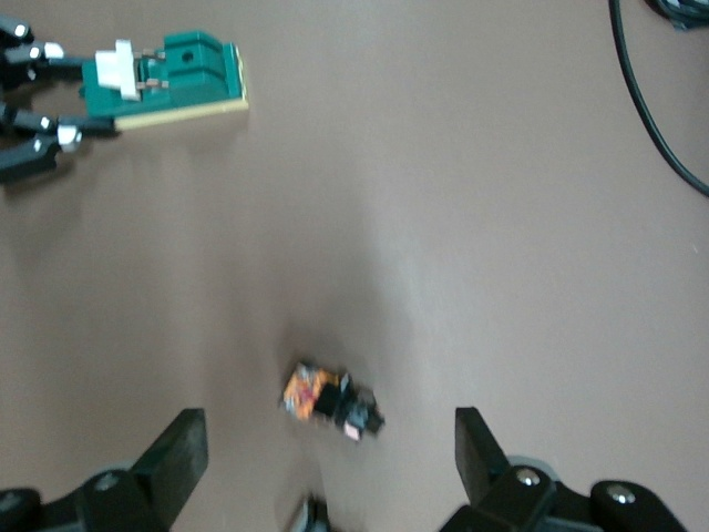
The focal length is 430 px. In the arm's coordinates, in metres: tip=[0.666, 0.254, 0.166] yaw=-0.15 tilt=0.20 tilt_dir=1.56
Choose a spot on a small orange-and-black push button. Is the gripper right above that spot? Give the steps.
Small orange-and-black push button: pixel (330, 402)
Where the gripper would land: (348, 360)
Offset right in the picture ≈ -0.011 m
Offset up in the picture ≈ -0.026 m
Picture right, in the arm's axes = (cos(yaw), sin(yaw)) = (cos(-0.15), sin(-0.15)) = (0.989, -0.149)
Picture up, in the arm's axes = (-sin(yaw), cos(yaw)) = (0.149, 0.989)
Move = offset right * picture right + offset up * picture up = -0.011 * (0.989, -0.149) + (-0.026) * (0.149, 0.989) = (-0.015, -0.024) m
Target = tip + move = (0.666, 0.254) + (-0.015, -0.024) = (0.651, 0.230) m
Distance to move = sqrt((-0.015)^2 + (-0.024)^2) = 0.028 m
Lined up (within 0.02 m)? 0.028 >= 0.02, so no
